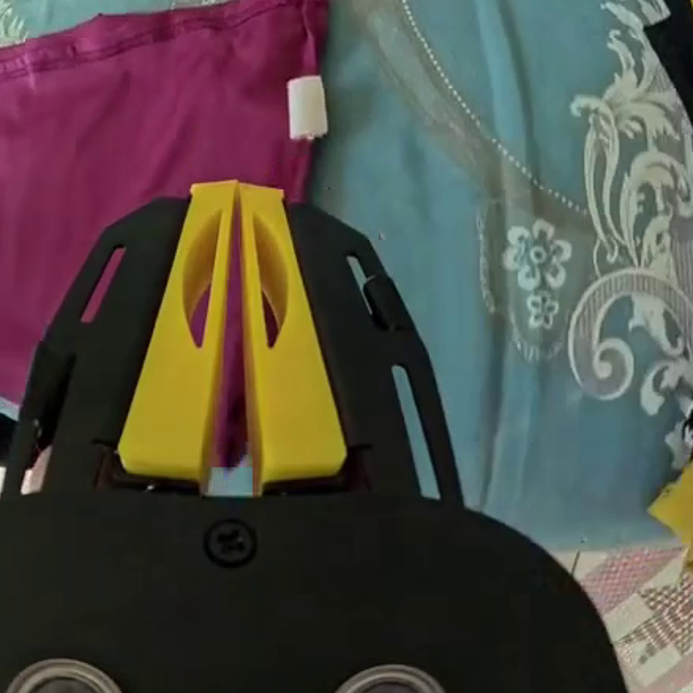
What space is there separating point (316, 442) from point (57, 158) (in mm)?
376

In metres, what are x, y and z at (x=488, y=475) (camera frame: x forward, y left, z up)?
(0.255, -0.082, -0.076)

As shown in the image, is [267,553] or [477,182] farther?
[477,182]

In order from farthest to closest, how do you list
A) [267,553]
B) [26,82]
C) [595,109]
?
1. [26,82]
2. [595,109]
3. [267,553]

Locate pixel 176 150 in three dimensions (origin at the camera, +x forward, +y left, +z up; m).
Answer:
(0.272, 0.119, 0.135)

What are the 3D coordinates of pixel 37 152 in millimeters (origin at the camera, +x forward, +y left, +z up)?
(306, 281, 163)

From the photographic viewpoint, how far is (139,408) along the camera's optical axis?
0.220 ft

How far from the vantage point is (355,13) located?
25.9cm

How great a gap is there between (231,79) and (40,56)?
24.0 cm

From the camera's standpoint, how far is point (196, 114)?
265mm

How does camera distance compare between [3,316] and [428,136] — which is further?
[3,316]

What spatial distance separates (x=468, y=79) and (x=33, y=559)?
30.8 centimetres

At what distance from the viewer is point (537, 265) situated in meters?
0.249

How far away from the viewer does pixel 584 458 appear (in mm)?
247

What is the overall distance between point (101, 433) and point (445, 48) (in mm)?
301

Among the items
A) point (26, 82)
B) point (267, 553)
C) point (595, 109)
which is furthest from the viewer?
point (26, 82)

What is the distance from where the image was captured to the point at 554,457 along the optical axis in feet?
0.817

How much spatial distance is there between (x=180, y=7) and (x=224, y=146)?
0.556 feet

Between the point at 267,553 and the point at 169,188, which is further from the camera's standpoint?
the point at 169,188

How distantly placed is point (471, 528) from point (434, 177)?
23.5cm

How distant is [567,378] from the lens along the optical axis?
248 millimetres

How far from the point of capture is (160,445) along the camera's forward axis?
2.55 inches

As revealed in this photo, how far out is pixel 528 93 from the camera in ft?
0.804
